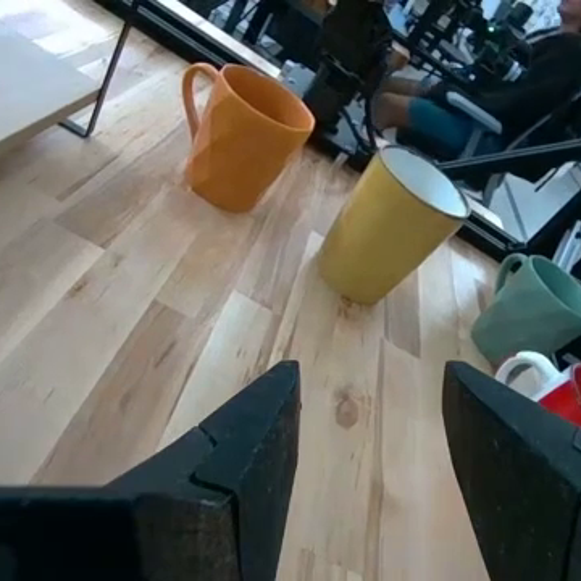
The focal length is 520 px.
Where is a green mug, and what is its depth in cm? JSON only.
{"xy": [544, 312], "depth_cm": 48.8}
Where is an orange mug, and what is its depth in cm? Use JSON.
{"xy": [254, 129], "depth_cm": 40.9}
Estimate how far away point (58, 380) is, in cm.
27.1
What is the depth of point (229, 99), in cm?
40.3
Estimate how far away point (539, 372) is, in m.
0.389
